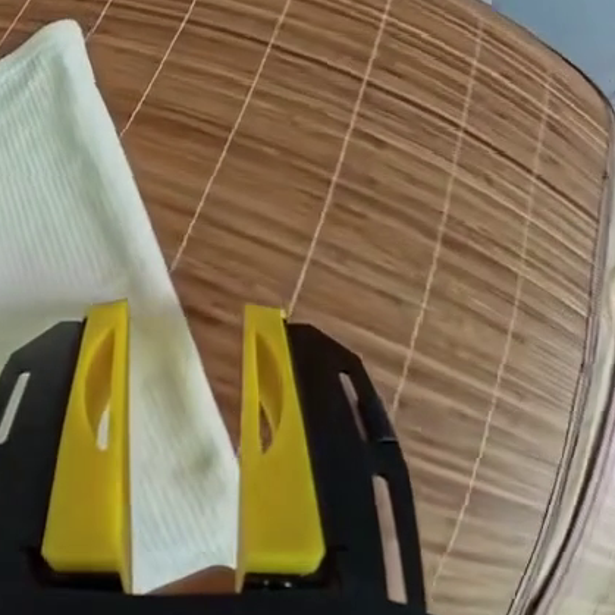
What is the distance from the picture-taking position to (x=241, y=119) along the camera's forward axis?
17.4cm

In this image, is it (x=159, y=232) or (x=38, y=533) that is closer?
(x=38, y=533)

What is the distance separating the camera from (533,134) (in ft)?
0.705

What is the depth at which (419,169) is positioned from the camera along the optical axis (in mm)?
194

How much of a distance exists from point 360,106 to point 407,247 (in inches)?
2.82

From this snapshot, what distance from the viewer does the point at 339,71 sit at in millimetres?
189

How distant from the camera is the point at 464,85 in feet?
0.674

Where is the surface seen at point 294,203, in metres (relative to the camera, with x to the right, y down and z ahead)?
(-0.005, -0.044, 0.174)

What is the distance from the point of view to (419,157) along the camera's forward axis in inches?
7.66

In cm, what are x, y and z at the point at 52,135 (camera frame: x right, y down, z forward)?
(-10.6, -7.7, 14.5)

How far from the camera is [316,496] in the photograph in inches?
2.75

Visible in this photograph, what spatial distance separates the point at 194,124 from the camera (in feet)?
0.552

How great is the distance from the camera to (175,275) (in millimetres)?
155

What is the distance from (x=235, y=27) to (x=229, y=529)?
0.227 meters

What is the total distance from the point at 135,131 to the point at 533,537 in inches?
10.80

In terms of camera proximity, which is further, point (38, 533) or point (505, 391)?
point (505, 391)

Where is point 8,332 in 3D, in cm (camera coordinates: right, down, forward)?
(-11.2, 0.9, 12.6)

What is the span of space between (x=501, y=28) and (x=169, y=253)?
245mm

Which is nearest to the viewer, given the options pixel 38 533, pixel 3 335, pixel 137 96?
pixel 38 533

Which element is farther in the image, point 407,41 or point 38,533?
point 407,41

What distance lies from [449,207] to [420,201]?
0.016 m

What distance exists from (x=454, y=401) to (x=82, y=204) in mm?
179

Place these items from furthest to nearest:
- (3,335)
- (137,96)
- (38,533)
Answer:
(137,96), (3,335), (38,533)
